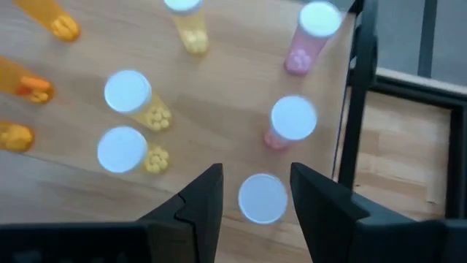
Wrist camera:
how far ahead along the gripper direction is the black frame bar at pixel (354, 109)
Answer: 6.7 cm.
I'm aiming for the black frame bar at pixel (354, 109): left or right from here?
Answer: Right.
